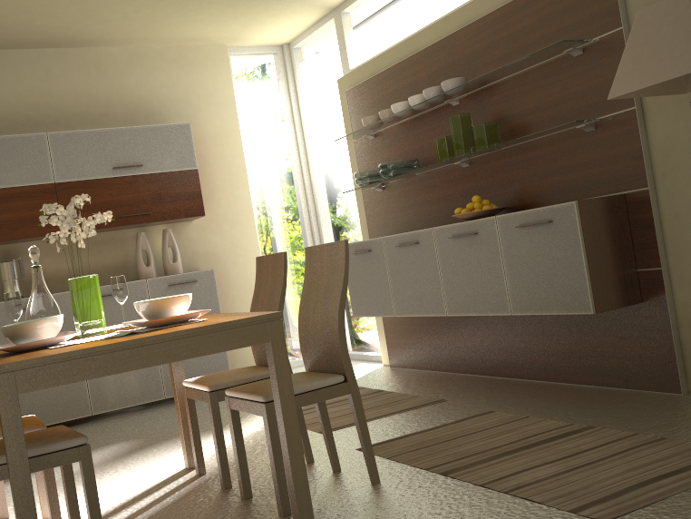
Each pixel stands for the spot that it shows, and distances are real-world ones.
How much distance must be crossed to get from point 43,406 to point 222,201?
2300 mm

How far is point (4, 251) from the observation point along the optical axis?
243 inches

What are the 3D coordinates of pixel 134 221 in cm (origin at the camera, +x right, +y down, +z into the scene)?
(-168, -30, 633)

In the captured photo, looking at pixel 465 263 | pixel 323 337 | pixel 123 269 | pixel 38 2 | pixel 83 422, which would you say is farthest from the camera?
pixel 123 269

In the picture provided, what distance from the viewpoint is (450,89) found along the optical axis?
197 inches

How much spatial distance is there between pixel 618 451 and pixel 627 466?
0.22 metres

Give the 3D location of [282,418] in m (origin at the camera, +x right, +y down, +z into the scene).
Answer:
(-0.23, 0.57, 2.89)

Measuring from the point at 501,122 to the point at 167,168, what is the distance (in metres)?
2.85

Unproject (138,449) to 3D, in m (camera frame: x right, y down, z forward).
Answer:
(-1.24, 1.14, 4.77)

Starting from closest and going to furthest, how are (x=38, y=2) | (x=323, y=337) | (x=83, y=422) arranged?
(x=323, y=337) → (x=38, y=2) → (x=83, y=422)

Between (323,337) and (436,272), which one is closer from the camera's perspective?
(323,337)

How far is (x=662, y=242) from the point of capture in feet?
13.4

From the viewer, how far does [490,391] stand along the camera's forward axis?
16.1 ft

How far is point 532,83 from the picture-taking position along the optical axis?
466cm

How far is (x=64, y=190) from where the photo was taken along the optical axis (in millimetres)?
6088

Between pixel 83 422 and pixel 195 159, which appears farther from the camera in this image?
pixel 195 159

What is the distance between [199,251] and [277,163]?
117 centimetres

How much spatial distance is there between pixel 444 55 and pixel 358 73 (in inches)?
46.3

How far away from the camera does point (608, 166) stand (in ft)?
14.0

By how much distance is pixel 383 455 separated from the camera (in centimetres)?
378

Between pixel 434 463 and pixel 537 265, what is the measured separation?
1357 mm

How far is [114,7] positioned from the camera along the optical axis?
578 centimetres

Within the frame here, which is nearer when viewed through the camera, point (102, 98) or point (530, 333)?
point (530, 333)
